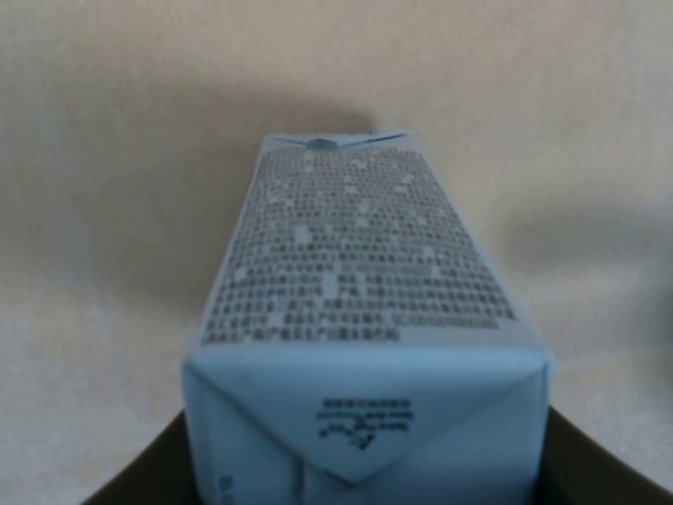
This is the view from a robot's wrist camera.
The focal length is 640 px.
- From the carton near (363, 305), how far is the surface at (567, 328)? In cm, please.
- Close to 14.4 cm.
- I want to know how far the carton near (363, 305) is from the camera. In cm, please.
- That's 7.3 cm.
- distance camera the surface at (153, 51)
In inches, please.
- Somewhere near 6.6 in.
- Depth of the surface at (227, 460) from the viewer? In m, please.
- Approximately 0.071 m.
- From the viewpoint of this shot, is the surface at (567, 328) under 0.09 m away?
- no
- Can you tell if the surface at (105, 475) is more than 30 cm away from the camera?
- no
